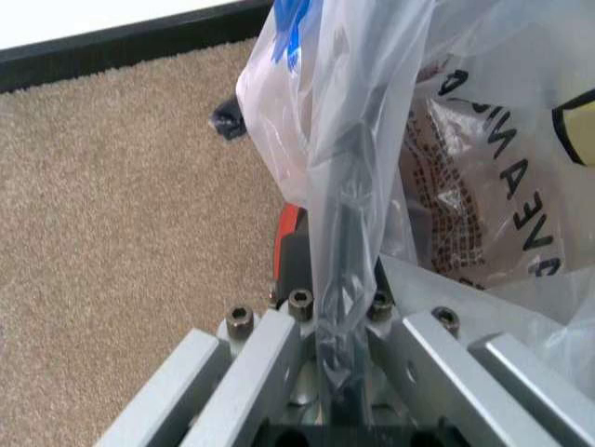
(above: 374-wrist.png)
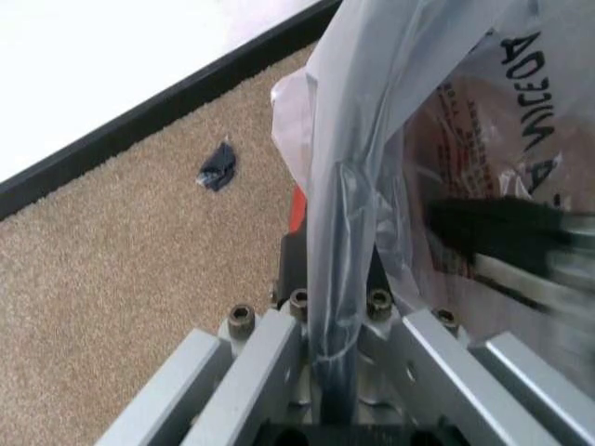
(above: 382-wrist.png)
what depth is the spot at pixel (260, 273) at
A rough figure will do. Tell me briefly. About 17 in from the camera.
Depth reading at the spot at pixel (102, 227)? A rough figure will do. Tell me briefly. Maybe 18 in.
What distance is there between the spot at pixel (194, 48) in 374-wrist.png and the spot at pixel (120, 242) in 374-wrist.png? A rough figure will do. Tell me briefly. About 9 in apart.
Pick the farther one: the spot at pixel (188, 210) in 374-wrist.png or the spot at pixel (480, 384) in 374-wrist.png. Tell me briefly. Looks like the spot at pixel (188, 210) in 374-wrist.png.
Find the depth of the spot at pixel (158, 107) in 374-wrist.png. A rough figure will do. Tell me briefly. That's 16 in.
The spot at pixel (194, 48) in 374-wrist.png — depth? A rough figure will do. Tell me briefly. Its depth is about 17 in.
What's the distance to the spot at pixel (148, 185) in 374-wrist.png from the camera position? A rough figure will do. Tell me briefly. The spot at pixel (148, 185) in 374-wrist.png sits about 16 in away.
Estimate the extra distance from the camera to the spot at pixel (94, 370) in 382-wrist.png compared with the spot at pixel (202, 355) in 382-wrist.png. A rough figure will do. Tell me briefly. Something like 13 in.
